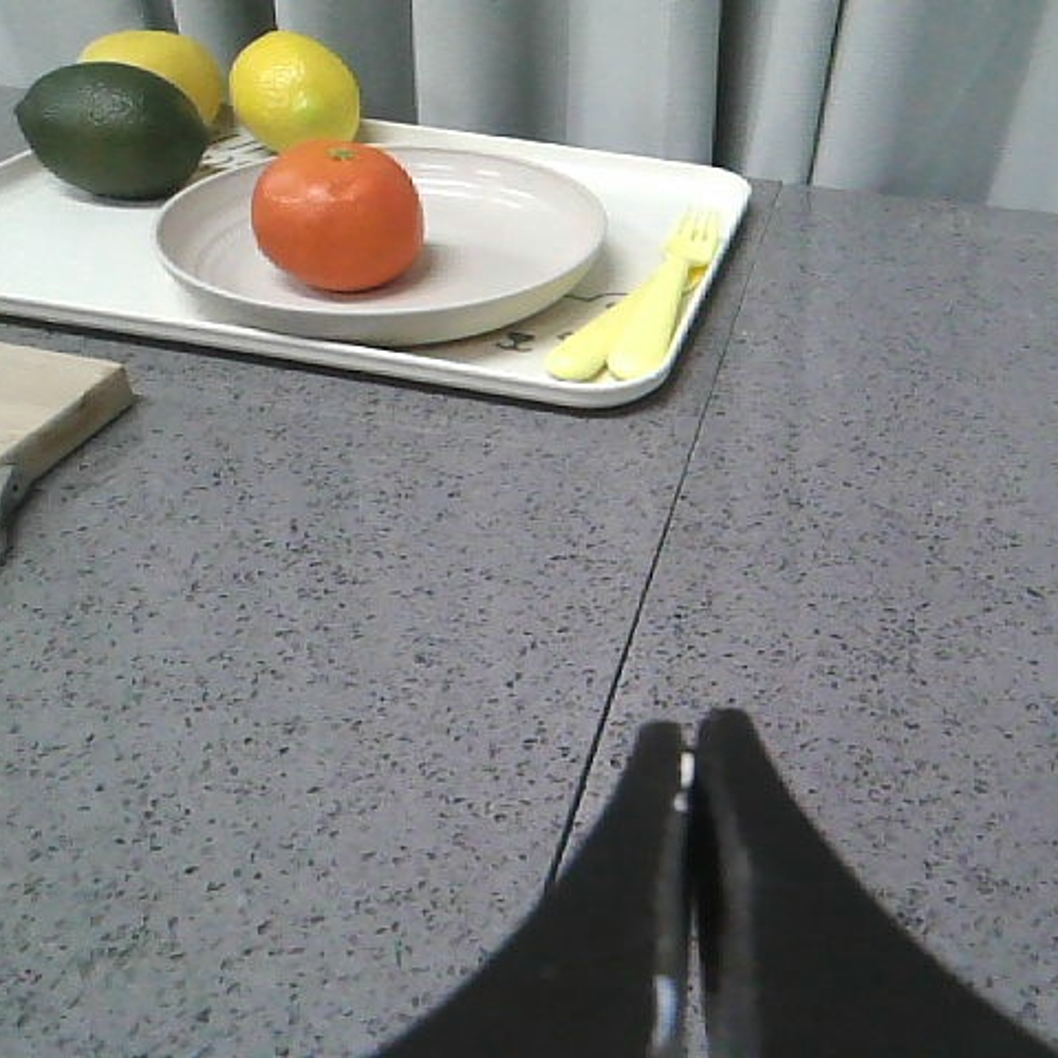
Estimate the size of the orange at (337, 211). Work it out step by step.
Physical size ~ 6.4 cm
Opposite edges: (337, 142), (337, 289)
Apparent size = 289 - 142 = 147 px
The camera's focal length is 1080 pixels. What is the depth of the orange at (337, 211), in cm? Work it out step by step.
Distance = focal length * physical size / apparent size = 1080 * 6.4 / 147 = 47.0 cm
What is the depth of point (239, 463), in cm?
38.8
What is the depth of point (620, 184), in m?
0.63
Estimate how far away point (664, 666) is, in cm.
31.9
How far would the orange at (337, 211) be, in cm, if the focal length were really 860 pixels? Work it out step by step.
Distance = focal length * physical size / apparent size = 860 * 6.4 / 147 = 37.4 cm
